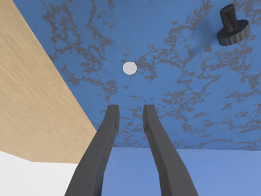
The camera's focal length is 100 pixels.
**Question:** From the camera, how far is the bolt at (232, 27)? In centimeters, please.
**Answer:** Approximately 12.2 centimetres

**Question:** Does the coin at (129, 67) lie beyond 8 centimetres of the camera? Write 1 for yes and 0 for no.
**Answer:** 1

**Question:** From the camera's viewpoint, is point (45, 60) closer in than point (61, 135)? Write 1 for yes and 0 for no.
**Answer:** 1

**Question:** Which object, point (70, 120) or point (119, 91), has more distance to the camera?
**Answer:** Point (70, 120)

